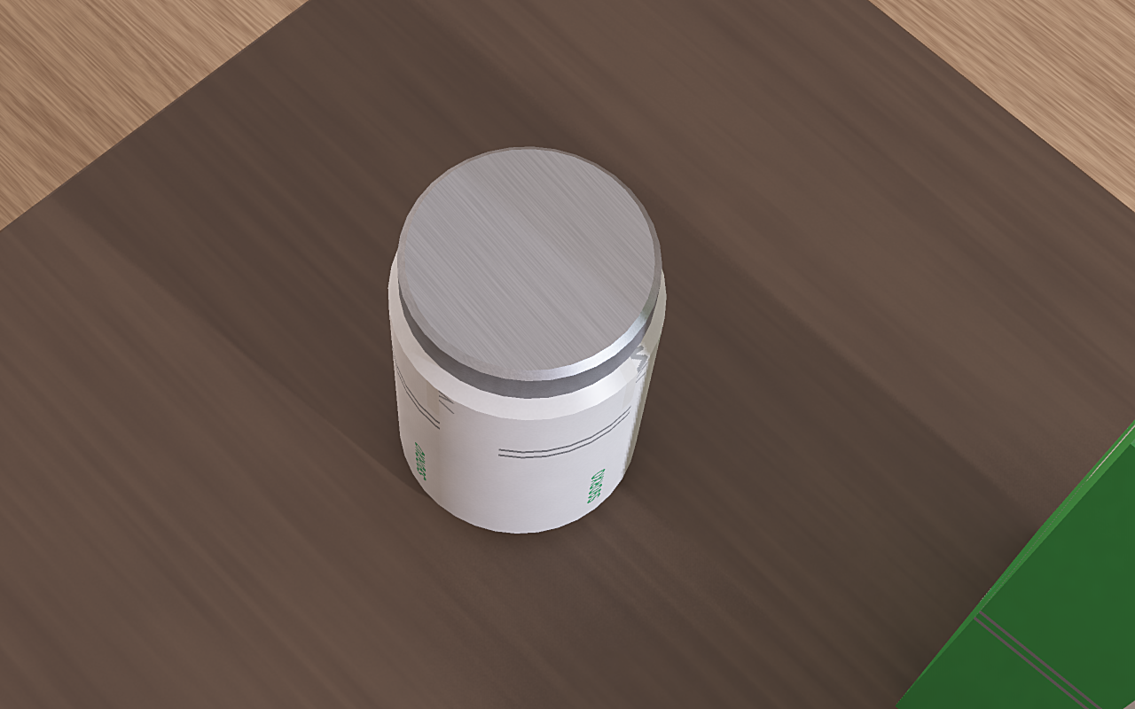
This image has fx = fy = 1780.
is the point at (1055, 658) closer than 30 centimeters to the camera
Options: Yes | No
No
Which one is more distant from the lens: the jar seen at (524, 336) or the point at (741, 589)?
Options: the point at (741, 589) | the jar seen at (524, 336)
the point at (741, 589)
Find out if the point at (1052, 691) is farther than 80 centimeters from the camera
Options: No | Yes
No
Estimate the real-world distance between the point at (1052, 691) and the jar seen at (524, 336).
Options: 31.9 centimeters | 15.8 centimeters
15.8 centimeters
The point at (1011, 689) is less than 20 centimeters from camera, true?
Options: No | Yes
No
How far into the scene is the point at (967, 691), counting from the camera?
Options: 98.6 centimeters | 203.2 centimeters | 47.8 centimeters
47.8 centimeters
